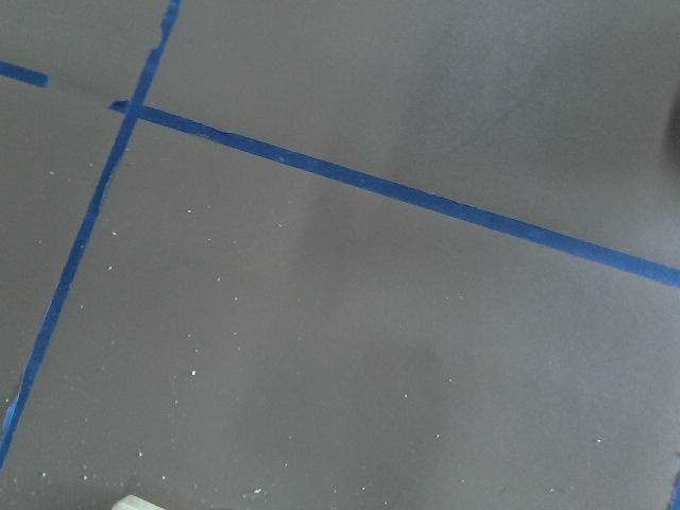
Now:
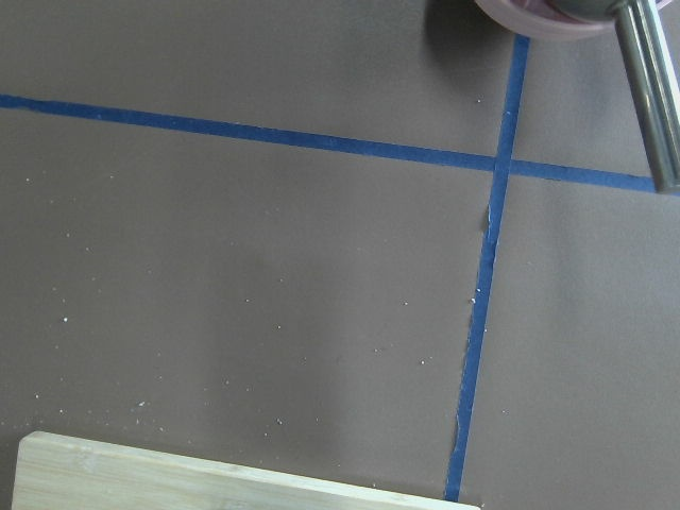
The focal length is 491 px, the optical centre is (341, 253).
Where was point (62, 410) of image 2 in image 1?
[164, 477]
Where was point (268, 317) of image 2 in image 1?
[427, 420]
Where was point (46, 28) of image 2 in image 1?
[244, 58]
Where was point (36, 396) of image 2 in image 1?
[139, 454]
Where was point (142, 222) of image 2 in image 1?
[304, 281]
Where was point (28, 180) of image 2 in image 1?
[189, 211]
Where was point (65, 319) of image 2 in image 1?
[193, 372]
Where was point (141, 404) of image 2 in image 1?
[257, 491]
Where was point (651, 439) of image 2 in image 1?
out of view
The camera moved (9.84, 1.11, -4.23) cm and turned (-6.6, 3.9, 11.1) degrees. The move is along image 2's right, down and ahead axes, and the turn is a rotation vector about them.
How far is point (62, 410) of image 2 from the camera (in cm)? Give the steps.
Same point in image 1: (164, 477)
Lens distortion: small
Corrected for the turn = (164, 477) rotated by (6.6, -3.9, -11.1) degrees = (176, 448)
Disparity in x = 176 − 62 = 114 px
Pixels from centre = 176 − 341 = -165 px
Depth = (focal length × move right − pixels from centre × move ahead) / disparity = (491 × 9.84 − (-165) × (-4.23)) / 114 = (4831.44 − 697.95) / 114 = 4133.49 / 114 = 36.3 cm
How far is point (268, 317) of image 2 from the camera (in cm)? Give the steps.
Same point in image 1: (427, 420)
Lens distortion: small
Corrected for the turn = (427, 420) rotated by (6.6, -3.9, -11.1) degrees = (415, 342)
Disparity in x = 415 − 268 = 147 px
Pixels from centre = 415 − 341 = 74 px
Depth = (focal length × move right − pixels from centre × move ahead) / disparity = (491 × 9.84 − 74 × (-4.23)) / 147 = (4831.44 − (-313.02)) / 147 = 5144.46 / 147 = 35.0 cm
